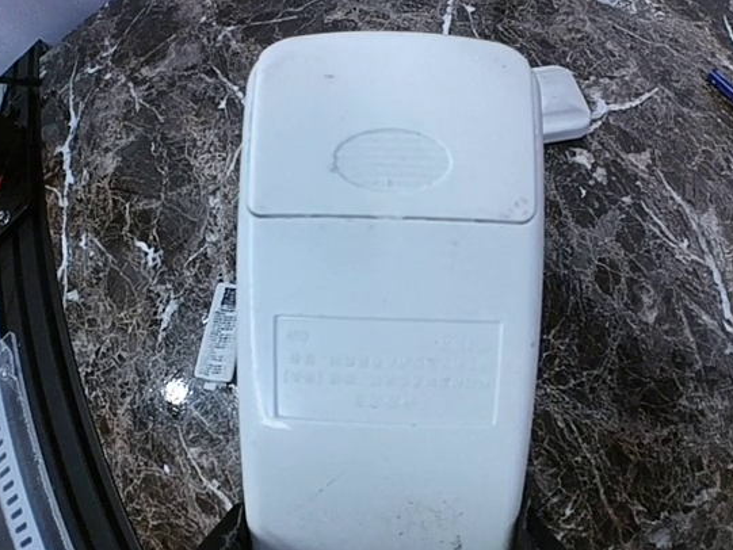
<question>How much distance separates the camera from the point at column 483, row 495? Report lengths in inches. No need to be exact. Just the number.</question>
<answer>3</answer>
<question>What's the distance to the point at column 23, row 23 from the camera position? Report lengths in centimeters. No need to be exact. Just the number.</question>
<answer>42</answer>
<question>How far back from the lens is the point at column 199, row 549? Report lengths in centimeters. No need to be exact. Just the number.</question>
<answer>7</answer>
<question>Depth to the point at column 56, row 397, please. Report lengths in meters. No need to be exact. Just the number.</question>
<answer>0.26</answer>
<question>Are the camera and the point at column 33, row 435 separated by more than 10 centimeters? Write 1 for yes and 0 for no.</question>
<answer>1</answer>
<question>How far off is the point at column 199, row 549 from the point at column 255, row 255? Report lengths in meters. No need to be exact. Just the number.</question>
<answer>0.06</answer>
